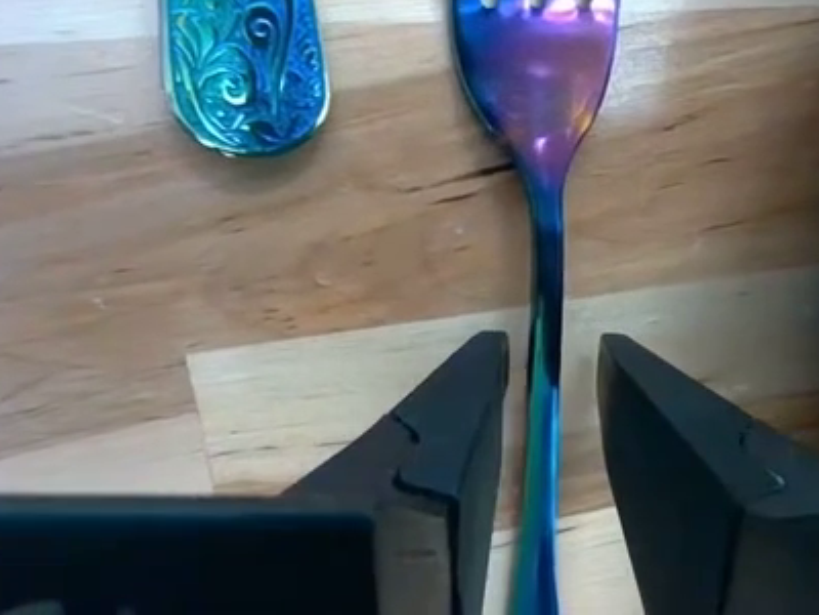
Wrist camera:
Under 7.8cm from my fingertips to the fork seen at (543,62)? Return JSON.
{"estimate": true}
